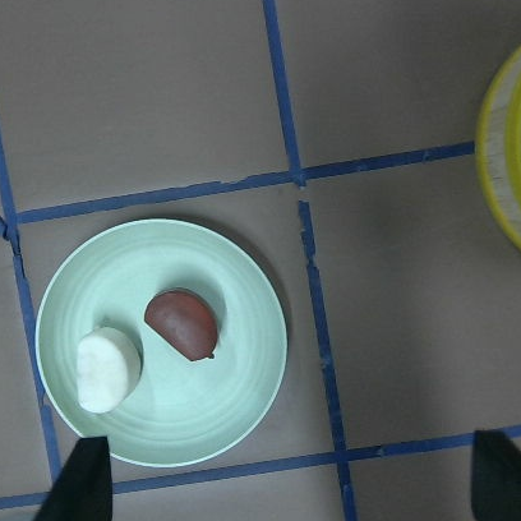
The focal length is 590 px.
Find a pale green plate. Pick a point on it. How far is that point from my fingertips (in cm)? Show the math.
Where the fingertips would meet: at (286, 451), depth ≈ 16.0 cm
Pale green plate: at (190, 409), depth ≈ 49.4 cm
Forward = object depth − fingertip depth = 49.4 − 16.0 = 33.4 cm
Right of the fingertips ≈ -5.4 cm
Down from the fingertips ≈ 8.5 cm
Total distance = √(forward² + right² + down²) = √(33.4² + (-5.4)² + 8.5²) = 34.9 cm
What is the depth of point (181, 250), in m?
0.487
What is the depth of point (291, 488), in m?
0.503
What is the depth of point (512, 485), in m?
0.125
